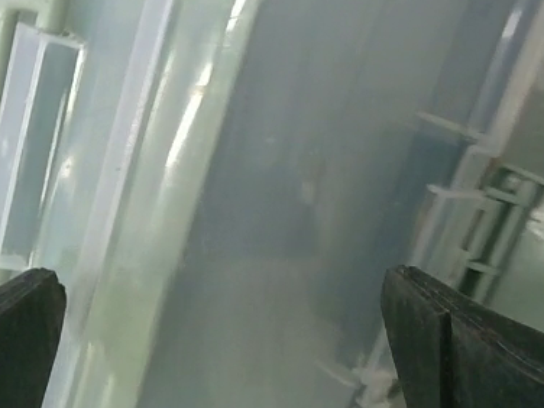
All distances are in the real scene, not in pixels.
Find the distance between point x=417, y=327 and point x=398, y=281.
=> Approximately 1.7cm.
what depth is point x=466, y=333 at
=> Approximately 9.7cm.
In this picture, how far from the camera is point x=492, y=371?
=> Approximately 8.6cm.
